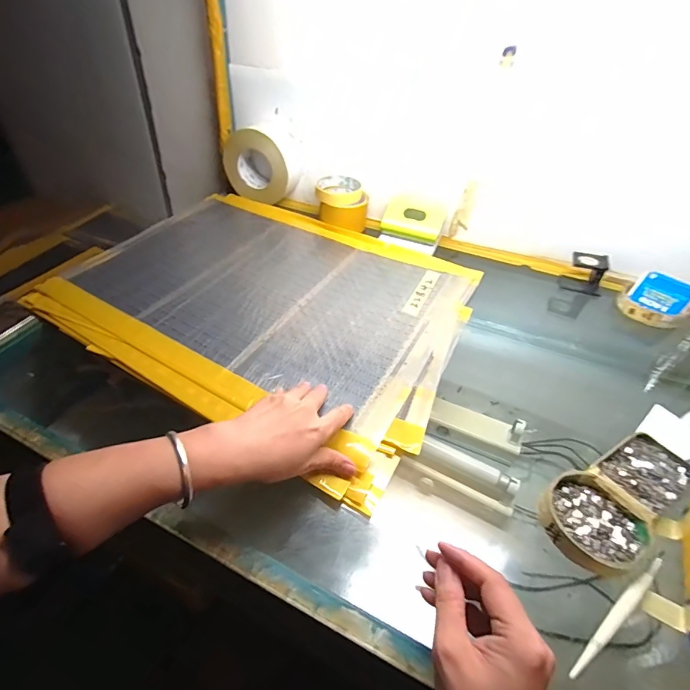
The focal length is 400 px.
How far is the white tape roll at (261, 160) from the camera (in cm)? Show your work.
Edge pixels: (223, 167), (297, 167)
True size parallel to the image plane: about 14.4 cm
Apparent size = 297 - 223 = 74 px
Distance from the camera = focal length * true size / apparent size = 400 * 14.4 / 74 = 77.8 cm
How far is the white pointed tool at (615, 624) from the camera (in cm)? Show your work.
Edge pixels: (663, 559), (568, 675)
True size parallel to the image plane: about 11.5 cm
Apparent size = sqrt((663 - 568)^2 + (675 - 559)^2) = 150 px
Distance from the camera = focal length * true size / apparent size = 400 * 11.5 / 150 = 30.7 cm
